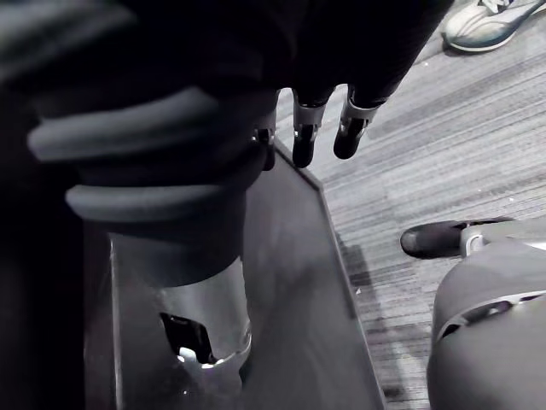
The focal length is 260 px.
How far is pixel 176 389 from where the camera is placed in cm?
10.6

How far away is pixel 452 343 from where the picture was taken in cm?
12.5

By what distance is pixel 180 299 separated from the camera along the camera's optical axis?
2.83 inches

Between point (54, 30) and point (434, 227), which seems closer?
point (54, 30)

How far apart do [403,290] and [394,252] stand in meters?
0.082

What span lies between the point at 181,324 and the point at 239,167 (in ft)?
0.165

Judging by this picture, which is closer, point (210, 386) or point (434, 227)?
point (210, 386)

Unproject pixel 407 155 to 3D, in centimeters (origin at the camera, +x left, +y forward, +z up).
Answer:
(-32.7, 59.9, 13.6)

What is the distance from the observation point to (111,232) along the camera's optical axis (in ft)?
0.201

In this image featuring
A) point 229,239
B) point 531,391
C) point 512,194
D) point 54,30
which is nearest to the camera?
point 54,30

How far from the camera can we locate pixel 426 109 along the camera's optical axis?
0.598 meters

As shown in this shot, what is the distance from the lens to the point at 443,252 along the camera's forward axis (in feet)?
1.675

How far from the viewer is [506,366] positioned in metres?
0.103

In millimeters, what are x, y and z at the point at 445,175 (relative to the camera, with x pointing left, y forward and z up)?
(-384, 554, 82)

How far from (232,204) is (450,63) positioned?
0.764 meters

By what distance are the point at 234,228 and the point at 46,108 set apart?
0.140ft

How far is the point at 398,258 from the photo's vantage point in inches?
22.28

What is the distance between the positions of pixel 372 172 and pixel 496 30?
0.397m

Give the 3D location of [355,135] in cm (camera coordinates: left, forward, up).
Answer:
(-5.2, 15.0, 4.5)

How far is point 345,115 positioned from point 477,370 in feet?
0.427

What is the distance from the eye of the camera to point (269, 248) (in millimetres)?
215

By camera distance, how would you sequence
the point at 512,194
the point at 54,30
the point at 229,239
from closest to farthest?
the point at 54,30
the point at 229,239
the point at 512,194

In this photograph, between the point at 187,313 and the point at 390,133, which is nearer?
the point at 187,313
